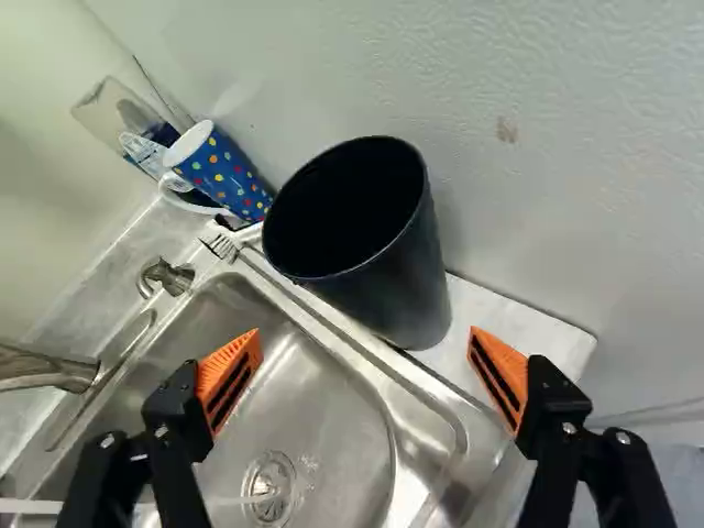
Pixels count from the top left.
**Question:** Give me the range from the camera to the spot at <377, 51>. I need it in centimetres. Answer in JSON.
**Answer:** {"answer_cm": 12}

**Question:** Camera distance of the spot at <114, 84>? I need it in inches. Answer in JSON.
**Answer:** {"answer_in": 13}

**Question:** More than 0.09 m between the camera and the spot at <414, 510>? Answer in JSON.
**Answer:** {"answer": true}

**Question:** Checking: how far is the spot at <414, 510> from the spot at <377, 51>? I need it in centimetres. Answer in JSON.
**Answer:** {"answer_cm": 29}

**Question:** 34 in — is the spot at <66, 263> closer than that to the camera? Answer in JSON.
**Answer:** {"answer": true}

